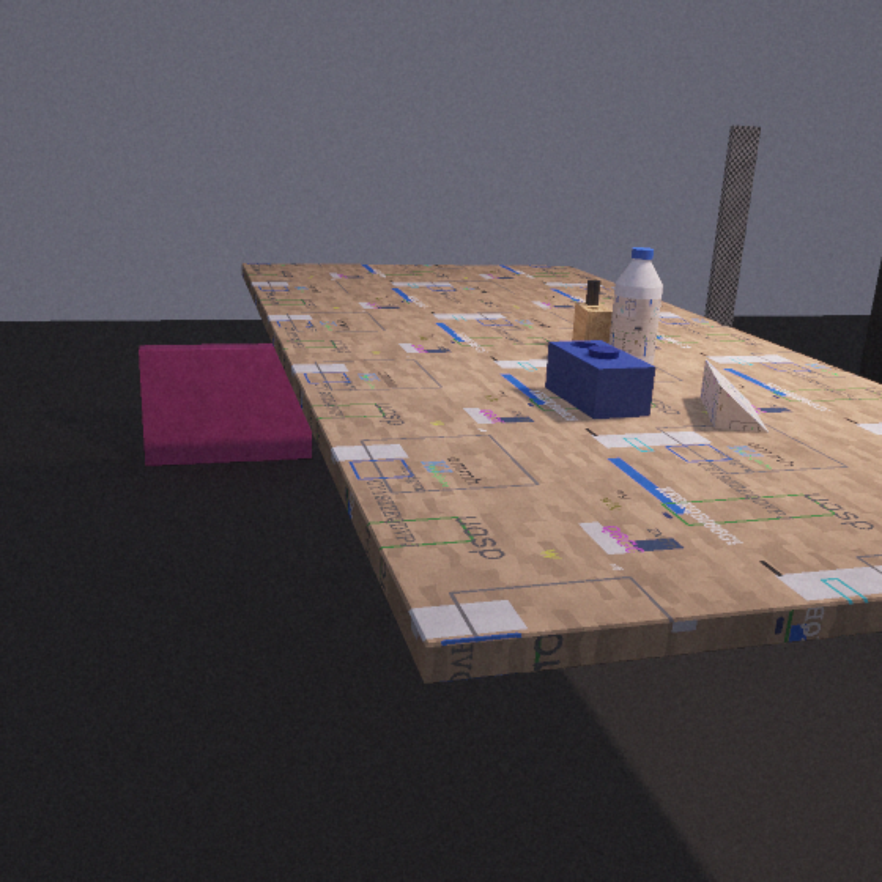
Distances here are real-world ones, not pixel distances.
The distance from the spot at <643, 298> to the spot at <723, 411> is 0.30 m.
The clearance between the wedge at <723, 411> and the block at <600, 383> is 0.07 m.
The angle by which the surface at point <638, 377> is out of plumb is 0°.
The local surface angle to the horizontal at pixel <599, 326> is 90°.
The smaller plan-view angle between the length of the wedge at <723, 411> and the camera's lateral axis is 82°.
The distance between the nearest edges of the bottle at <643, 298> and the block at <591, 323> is 0.01 m.
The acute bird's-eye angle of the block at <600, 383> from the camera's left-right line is 72°.
